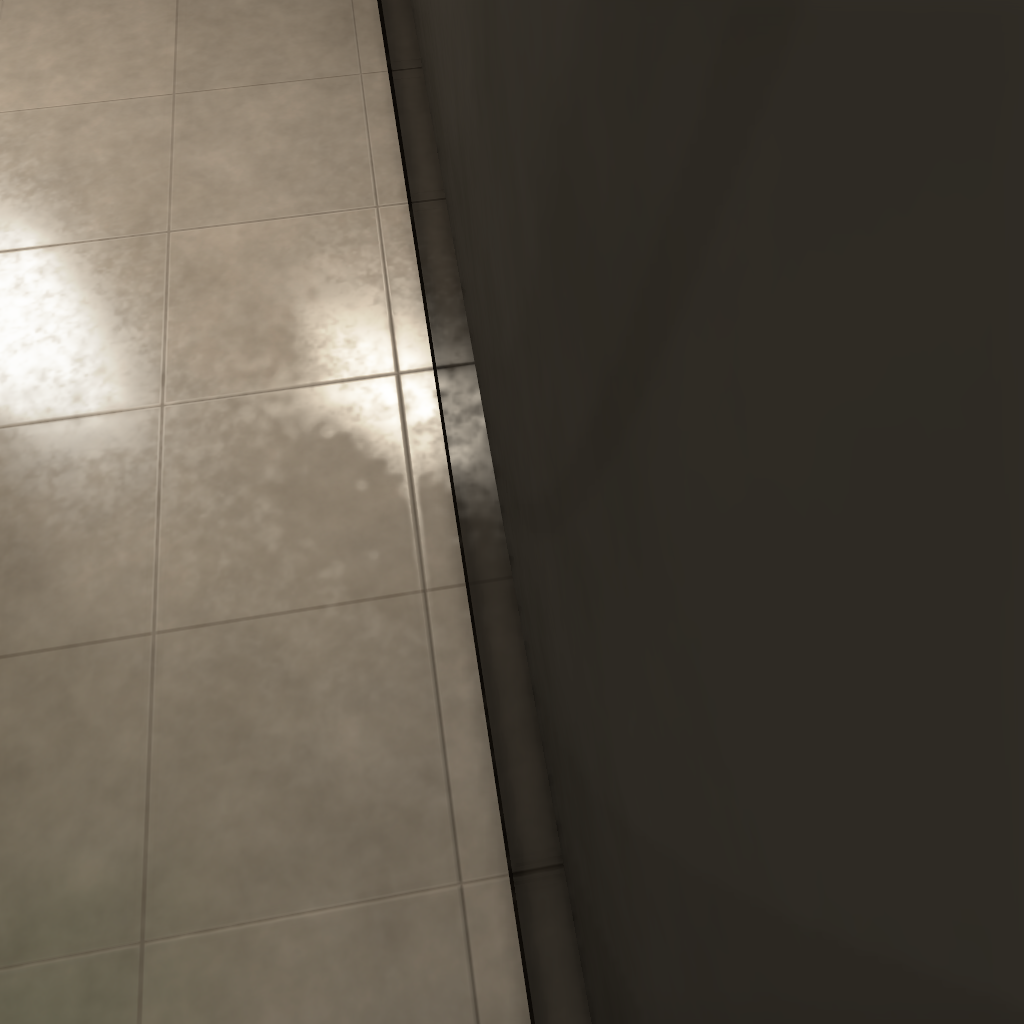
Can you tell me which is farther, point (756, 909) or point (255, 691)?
point (255, 691)

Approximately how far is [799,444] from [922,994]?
0.15 m

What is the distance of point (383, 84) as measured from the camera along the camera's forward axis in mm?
2431

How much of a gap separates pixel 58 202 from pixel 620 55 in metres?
2.43

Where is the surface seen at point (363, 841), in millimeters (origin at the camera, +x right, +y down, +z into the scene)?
(-291, 647, 1476)

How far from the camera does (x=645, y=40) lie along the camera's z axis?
0.29 meters

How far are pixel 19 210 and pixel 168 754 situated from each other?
1688 mm

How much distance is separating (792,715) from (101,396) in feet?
6.73

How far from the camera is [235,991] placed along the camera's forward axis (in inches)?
53.91

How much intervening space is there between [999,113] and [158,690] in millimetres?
1752

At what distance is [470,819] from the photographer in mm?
1493

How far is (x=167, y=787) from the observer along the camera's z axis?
1518 millimetres

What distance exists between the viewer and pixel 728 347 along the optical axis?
258 millimetres

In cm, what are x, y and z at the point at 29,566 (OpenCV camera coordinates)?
(-110.4, 12.5, 172.1)

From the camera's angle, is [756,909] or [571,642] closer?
[756,909]

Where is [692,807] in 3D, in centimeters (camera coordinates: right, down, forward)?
(9.6, 15.8, 40.1)

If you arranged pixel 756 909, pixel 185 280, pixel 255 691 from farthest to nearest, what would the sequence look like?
pixel 185 280 > pixel 255 691 > pixel 756 909

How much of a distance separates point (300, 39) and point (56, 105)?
80.5cm

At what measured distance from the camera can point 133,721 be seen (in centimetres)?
157.4

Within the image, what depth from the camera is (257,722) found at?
157.3 cm

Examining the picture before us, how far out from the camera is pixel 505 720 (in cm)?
157.5

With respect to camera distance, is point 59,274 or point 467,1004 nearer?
point 467,1004

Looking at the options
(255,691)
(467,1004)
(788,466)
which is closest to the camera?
(788,466)
